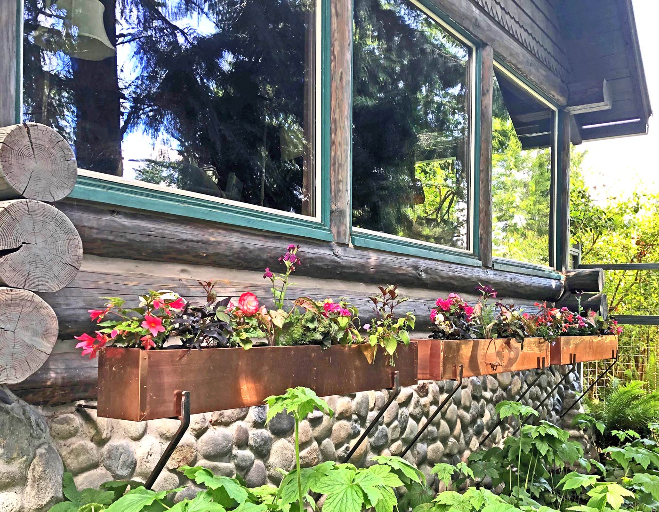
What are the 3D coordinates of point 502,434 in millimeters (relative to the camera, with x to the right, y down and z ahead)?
(1462, 1510, 5148)

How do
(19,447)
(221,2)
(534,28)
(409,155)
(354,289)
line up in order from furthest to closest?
(534,28), (409,155), (354,289), (221,2), (19,447)

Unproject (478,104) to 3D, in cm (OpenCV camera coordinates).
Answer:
(120, -122, 491)

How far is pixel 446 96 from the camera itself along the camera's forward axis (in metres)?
4.63

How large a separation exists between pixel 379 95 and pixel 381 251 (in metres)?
1.02

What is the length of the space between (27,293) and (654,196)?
11.3 m

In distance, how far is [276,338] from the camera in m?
2.52

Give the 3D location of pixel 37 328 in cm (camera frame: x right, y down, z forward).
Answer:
(-89, 22, 185)

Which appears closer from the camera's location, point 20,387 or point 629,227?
point 20,387

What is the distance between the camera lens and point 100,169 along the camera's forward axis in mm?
2387

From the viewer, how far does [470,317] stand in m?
3.78

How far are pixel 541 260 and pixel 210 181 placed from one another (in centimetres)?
426

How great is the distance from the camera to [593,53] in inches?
254

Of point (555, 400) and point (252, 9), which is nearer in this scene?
point (252, 9)

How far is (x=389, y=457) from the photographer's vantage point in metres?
2.52

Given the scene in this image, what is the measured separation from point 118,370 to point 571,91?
20.0ft

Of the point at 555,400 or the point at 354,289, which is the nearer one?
the point at 354,289

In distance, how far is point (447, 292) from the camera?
452cm

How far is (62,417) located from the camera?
2.16 metres

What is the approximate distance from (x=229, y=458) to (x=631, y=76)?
596cm

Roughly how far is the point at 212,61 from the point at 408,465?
2077 mm

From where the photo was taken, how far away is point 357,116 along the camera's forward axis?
372cm

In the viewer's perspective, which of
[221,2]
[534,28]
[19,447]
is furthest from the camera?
[534,28]
